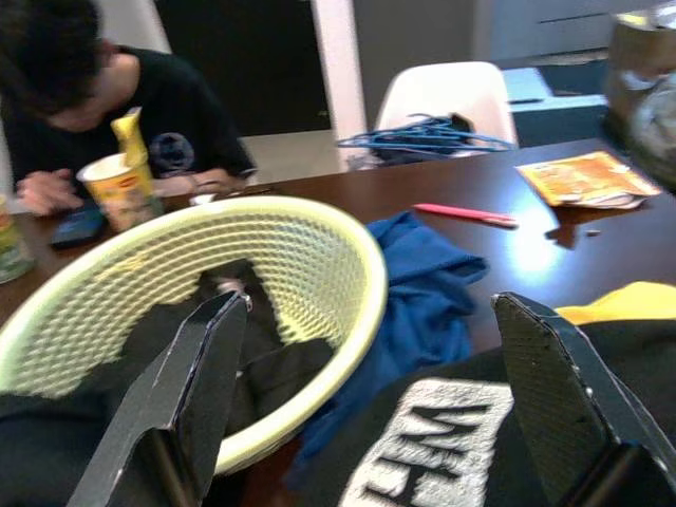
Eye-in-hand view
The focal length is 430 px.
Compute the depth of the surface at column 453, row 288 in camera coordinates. 14.4 in.
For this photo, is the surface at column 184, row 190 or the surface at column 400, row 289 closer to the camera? The surface at column 400, row 289.
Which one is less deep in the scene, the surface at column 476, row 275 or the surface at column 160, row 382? The surface at column 160, row 382.
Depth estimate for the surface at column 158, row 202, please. 28.5 in.
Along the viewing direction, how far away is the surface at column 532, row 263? 17.6 in.
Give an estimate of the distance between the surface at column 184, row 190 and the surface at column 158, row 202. 4.5 in.
